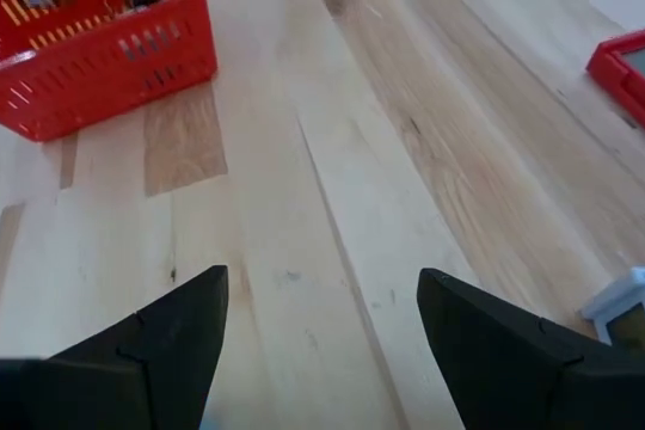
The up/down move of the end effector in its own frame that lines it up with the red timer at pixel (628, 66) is 0.059 metres up.
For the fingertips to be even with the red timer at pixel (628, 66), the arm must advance 0.087 metres.
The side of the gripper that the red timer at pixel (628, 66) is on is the right.
